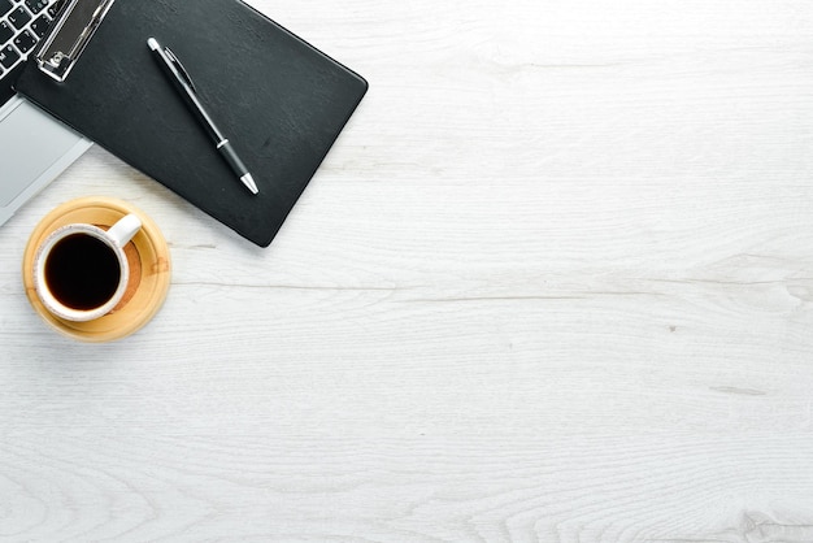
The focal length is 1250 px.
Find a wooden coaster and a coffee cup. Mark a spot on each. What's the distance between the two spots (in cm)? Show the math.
Wooden coaster: at (138, 259), depth ~ 93.9 cm
Coffee cup: at (83, 269), depth ~ 90.1 cm
Gap in the image plane ~ 3.2 cm
Depth gap = 93.9 - 90.1 = 3.8 cm
Straight-line distance = sqrt(gap in the image plane**2 + depth gap**2) = sqrt(3.2**2 + 3.8**2) = 5.0 cm
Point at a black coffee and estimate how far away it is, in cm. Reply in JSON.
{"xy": [82, 272], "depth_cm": 90.1}
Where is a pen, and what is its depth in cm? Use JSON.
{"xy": [200, 111], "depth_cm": 93.2}
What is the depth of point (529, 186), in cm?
98.4
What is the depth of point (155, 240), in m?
0.932
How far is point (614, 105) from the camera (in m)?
0.988
